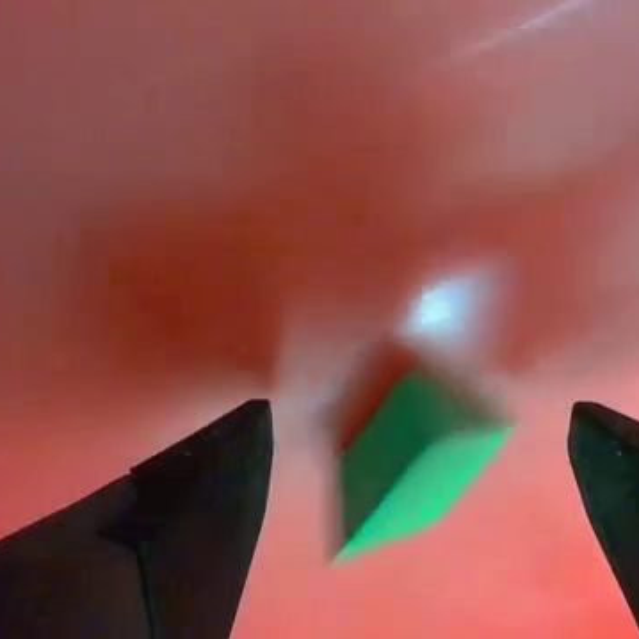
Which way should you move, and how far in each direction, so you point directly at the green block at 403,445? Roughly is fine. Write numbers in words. Zero centimetres left, then one centimetre down
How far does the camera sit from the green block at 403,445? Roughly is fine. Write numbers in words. Twelve centimetres
